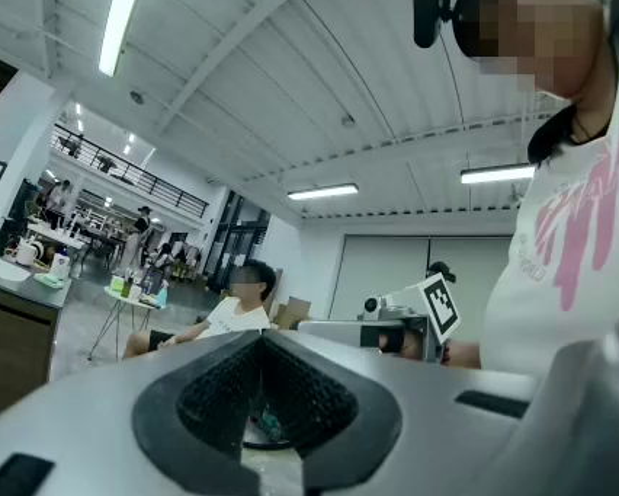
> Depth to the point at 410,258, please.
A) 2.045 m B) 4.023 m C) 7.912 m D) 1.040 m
B
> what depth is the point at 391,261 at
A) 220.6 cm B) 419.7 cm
B
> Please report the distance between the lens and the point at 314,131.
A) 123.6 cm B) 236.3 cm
B
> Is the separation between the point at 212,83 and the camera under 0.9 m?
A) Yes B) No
B
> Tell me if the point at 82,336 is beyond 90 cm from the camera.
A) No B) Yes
B
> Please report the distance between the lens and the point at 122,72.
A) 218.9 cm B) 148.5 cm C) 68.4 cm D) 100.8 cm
B
